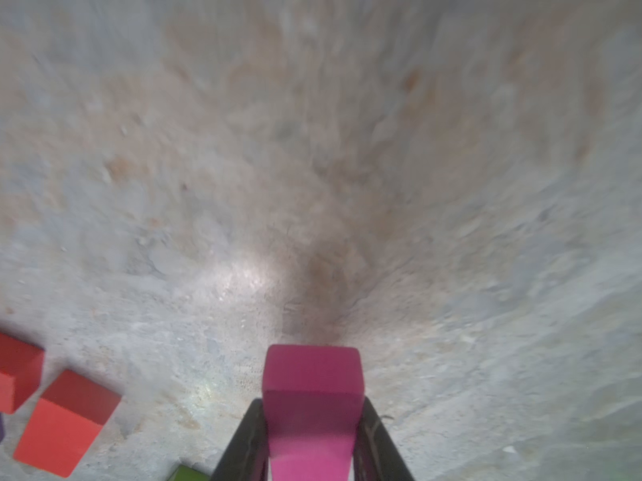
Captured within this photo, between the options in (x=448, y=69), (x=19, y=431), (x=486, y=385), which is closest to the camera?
(x=448, y=69)

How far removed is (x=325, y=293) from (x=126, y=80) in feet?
0.30

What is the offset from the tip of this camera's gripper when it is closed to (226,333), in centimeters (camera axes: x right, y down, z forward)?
(-3.8, -1.7, 2.2)

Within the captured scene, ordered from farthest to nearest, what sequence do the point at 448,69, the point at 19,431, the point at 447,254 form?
the point at 19,431
the point at 447,254
the point at 448,69

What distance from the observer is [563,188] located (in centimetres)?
8.9

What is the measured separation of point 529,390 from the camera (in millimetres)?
124

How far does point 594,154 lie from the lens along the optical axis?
0.09m

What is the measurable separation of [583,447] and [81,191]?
0.25 m

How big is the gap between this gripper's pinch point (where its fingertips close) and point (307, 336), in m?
0.03

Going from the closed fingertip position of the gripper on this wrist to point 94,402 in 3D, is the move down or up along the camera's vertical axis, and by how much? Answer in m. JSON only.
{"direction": "down", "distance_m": 0.018}

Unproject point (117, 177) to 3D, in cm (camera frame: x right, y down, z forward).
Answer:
(-6.9, -2.0, 9.0)

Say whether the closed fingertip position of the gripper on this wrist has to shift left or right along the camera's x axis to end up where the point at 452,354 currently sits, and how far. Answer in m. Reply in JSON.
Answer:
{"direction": "right", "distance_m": 0.060}

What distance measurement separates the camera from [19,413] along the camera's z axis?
5.55 inches

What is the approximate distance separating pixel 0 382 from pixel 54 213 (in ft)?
0.26

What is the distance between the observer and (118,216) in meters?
0.10

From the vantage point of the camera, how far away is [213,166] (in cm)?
8.8

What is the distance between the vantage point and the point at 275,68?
0.08m

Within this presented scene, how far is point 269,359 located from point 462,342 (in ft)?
0.27

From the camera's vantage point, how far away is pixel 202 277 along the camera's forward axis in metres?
0.10

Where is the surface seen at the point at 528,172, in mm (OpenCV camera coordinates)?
(64, -19, 87)

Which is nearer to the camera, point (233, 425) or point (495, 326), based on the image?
point (495, 326)

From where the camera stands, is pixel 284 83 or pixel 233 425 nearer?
pixel 284 83

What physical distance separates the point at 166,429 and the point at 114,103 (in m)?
0.15

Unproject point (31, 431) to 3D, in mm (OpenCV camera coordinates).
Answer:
(-144, 88, 123)

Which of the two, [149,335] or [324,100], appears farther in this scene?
[149,335]

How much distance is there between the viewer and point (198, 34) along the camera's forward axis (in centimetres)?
7.5

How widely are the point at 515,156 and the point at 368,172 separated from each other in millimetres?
44
